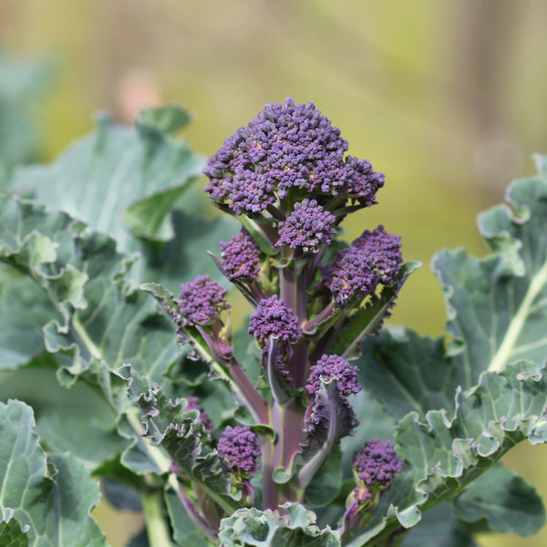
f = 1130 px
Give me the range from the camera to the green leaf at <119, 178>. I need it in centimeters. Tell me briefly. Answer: 62.2 cm.
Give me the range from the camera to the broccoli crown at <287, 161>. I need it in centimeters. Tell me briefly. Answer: Looks like 40.7 cm.
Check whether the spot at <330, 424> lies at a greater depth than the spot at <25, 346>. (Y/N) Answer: N
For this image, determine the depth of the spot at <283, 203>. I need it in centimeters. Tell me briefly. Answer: Approximately 41.7 cm.
